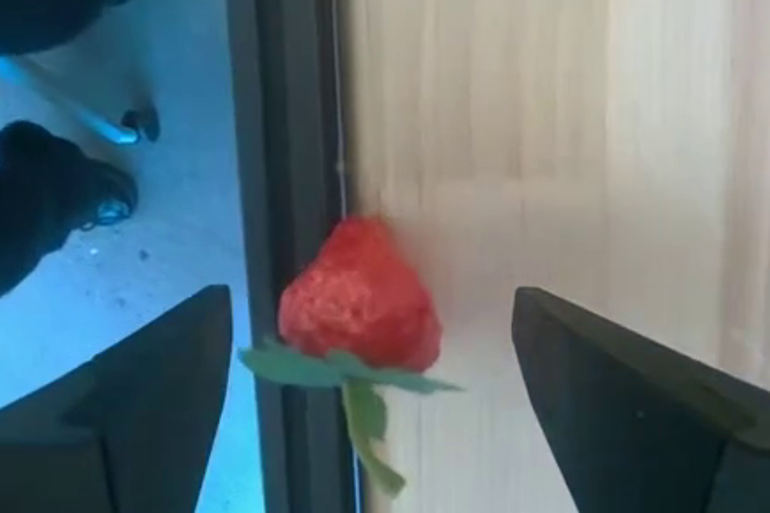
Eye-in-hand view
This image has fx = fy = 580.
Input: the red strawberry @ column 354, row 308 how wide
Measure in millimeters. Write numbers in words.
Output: Twenty-seven millimetres
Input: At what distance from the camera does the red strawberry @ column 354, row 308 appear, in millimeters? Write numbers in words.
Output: One hundred seven millimetres
